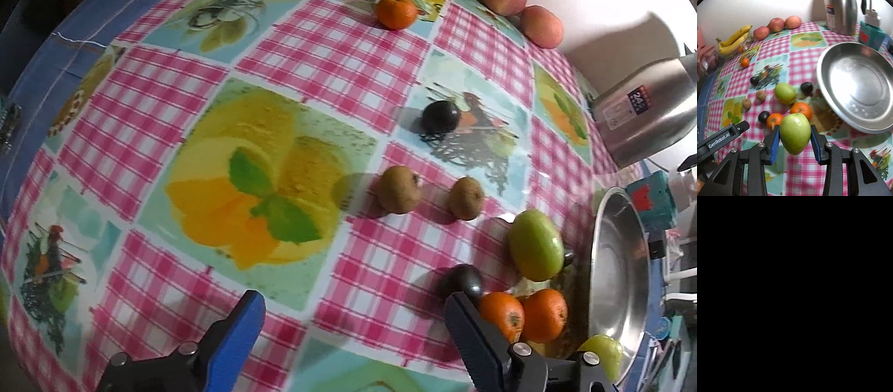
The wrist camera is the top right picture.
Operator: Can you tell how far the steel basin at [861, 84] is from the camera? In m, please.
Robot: approx. 0.174 m
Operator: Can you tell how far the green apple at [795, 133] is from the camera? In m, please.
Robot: approx. 0.093 m
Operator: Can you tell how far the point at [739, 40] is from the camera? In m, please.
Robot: approx. 0.313 m
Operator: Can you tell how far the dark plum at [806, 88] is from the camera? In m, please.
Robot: approx. 0.182 m
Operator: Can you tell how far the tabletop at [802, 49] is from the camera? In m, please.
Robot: approx. 0.256 m
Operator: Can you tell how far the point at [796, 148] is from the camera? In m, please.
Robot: approx. 0.093 m
